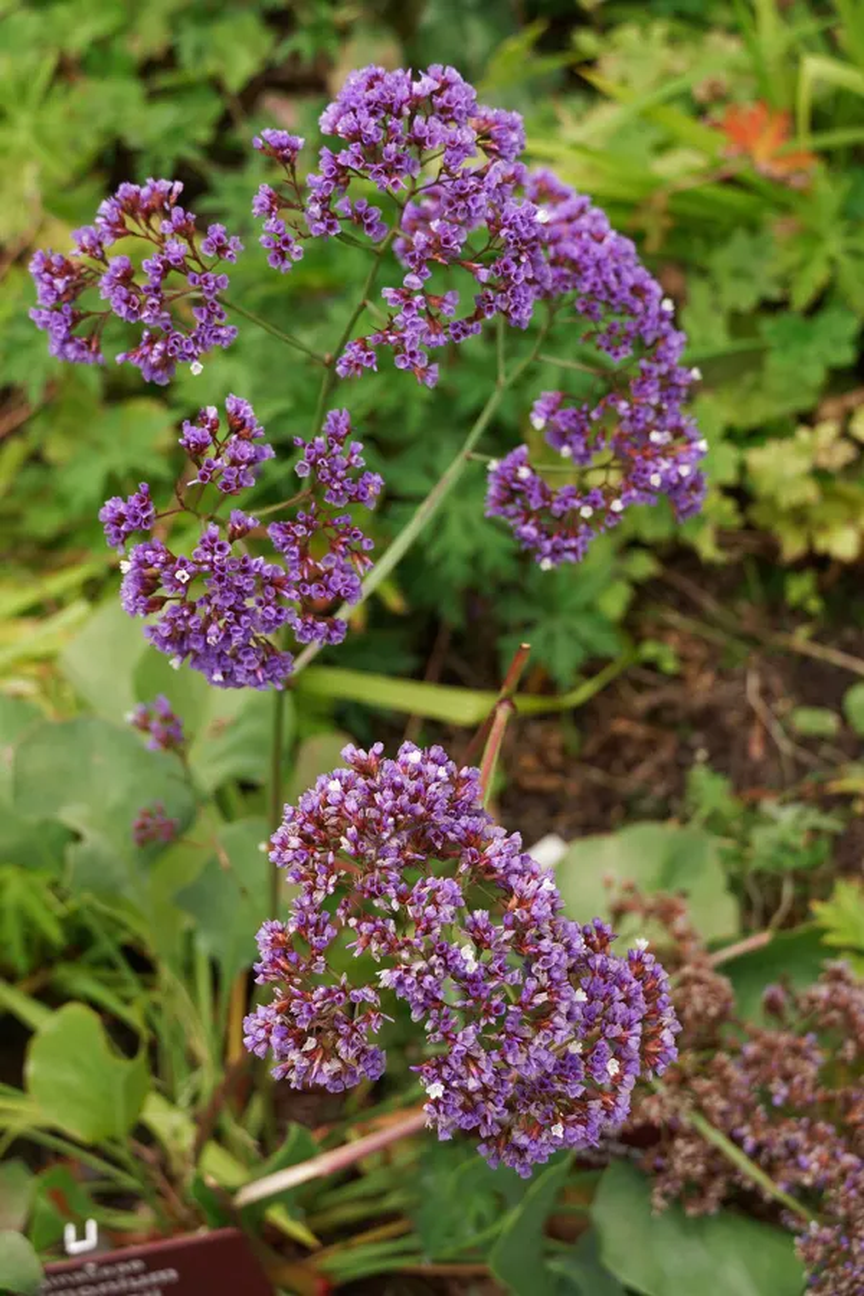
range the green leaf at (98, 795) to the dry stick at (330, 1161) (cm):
15
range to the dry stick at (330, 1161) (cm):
62
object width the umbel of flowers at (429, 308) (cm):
18
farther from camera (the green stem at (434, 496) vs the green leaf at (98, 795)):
green leaf
